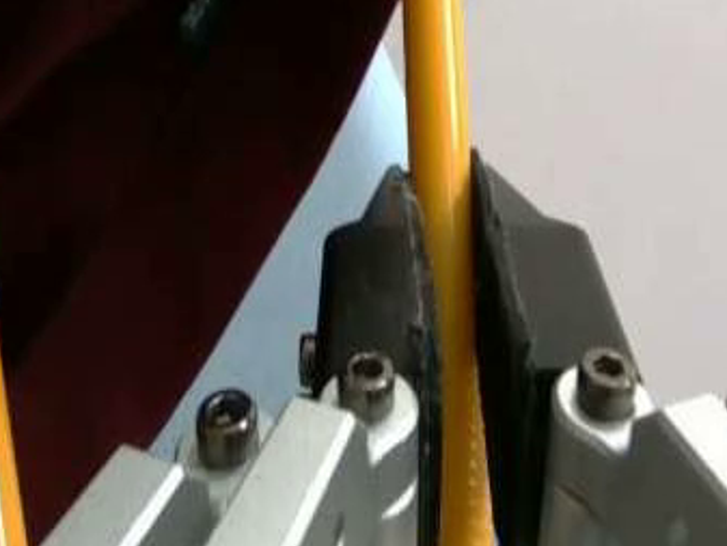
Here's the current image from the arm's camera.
Estimate the camera's range to the spot at x=702, y=273. [metres] Number only. 0.525
ok so the spot at x=592, y=76 and the spot at x=456, y=175, which one is further away from the camera in this shot spot at x=592, y=76
Range to the spot at x=643, y=83? [metres] Number only. 0.547
What's the camera depth reading for the spot at x=423, y=190? [metres] Number only. 0.134
Please give distance of the spot at x=702, y=273 from the spot at x=456, y=175. [metres] Number only. 0.459
Compute the depth of the spot at x=618, y=137 in camera coordinates. [metres] Number only. 0.549
